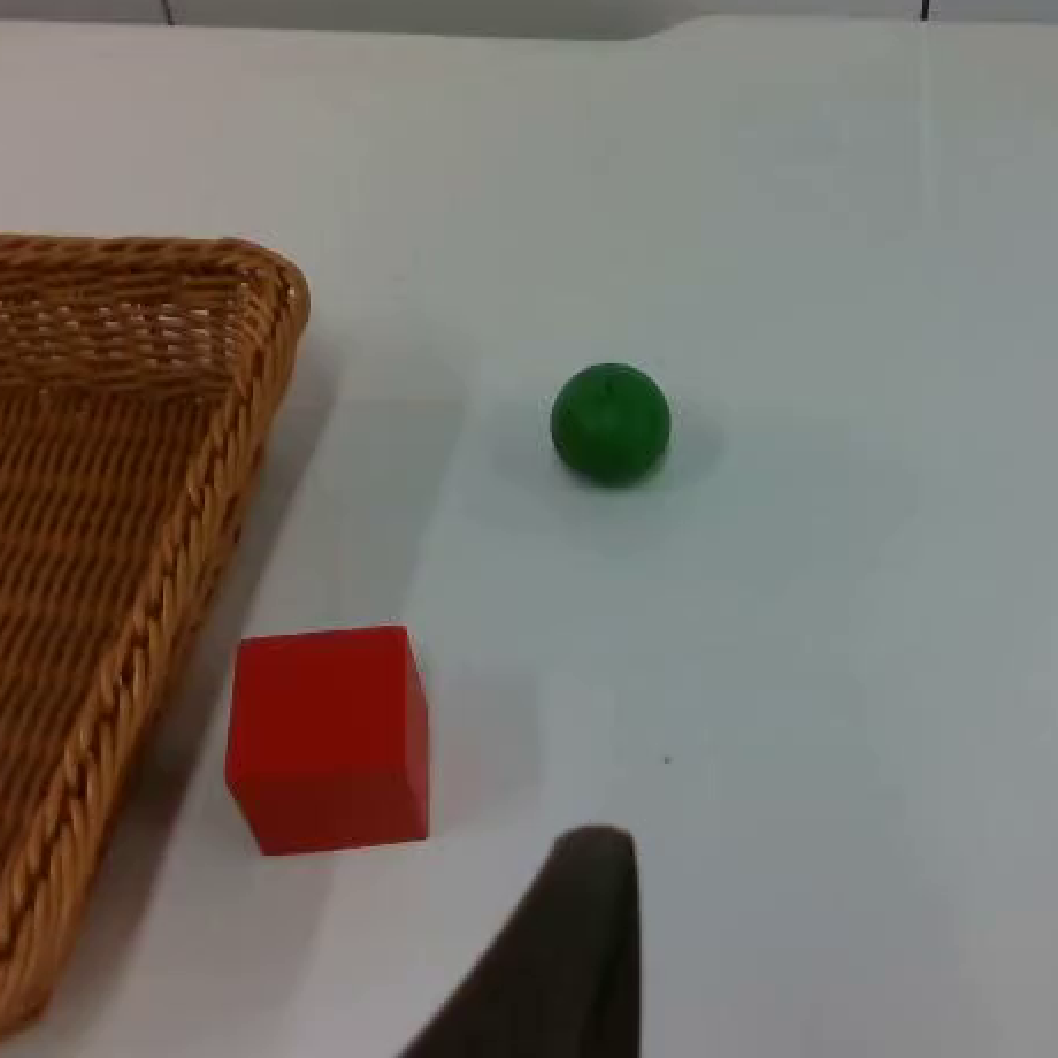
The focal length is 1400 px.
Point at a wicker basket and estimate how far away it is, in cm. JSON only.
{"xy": [127, 362], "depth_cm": 52.7}
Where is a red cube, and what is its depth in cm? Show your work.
Position in the image: (325, 746)
Endpoints: (316, 632), (335, 848)
Span in the image = √((335 − 316)² + (848 − 632)²) = 217 px
Actual span ≈ 6.5 cm
Depth = focal length × actual span / span in the image = 1400 × 6.5 / 217 = 41.9 cm
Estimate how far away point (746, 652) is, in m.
0.476
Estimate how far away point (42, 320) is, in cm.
52.0
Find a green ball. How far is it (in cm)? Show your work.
Position in the image: (612, 415)
Endpoints: (568, 381), (653, 465)
Span in the image = √((653 − 568)² + (465 − 381)²) = 120 px
Actual span ≈ 4.3 cm
Depth = focal length × actual span / span in the image = 1400 × 4.3 / 120 = 50.2 cm
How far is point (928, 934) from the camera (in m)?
0.412
